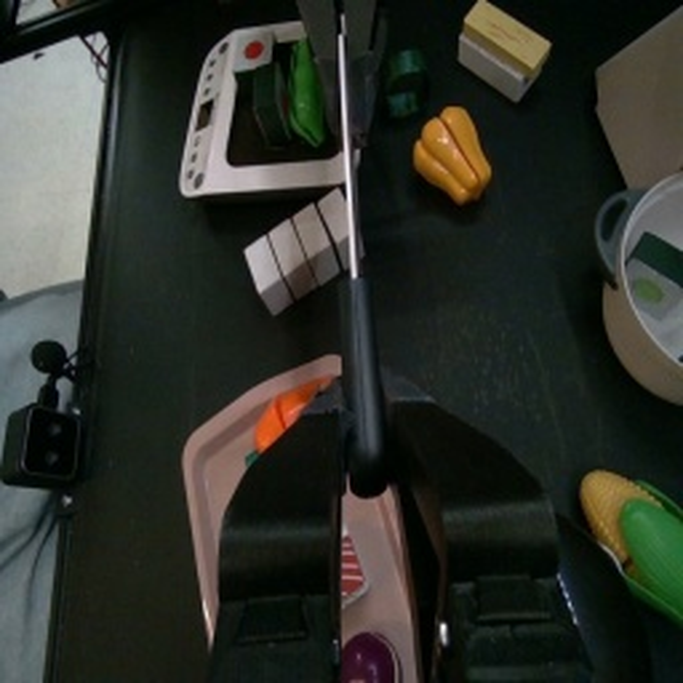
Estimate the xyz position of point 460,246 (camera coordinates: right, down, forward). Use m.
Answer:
(0.097, -0.065, 0.345)

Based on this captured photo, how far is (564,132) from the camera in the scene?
355 mm

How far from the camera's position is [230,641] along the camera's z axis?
0.222 ft

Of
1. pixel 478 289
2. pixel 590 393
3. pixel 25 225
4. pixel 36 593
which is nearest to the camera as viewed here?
pixel 590 393

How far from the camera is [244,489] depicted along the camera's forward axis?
8.3 cm

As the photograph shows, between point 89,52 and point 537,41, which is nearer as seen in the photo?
point 537,41

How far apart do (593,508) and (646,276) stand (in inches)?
5.03

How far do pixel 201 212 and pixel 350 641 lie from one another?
319mm

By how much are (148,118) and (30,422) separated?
0.280 metres

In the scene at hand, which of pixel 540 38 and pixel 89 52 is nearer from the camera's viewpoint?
pixel 540 38

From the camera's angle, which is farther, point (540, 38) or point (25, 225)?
point (25, 225)

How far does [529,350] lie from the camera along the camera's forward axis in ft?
1.016

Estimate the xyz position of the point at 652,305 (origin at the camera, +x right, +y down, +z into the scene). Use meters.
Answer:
(0.216, -0.024, 0.289)

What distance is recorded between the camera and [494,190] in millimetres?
353

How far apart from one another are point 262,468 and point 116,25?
0.614 m

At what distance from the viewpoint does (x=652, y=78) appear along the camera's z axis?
0.298 metres

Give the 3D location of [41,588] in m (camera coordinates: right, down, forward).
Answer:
(-0.281, 0.166, 0.389)

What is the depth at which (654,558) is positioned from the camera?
23.1 cm

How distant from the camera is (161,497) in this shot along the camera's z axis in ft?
1.112

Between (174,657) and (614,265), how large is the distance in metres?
0.364

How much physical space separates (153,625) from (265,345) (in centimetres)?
18.1

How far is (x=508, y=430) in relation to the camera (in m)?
0.297

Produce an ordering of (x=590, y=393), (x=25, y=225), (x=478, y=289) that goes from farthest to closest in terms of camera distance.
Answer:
(x=25, y=225) → (x=478, y=289) → (x=590, y=393)
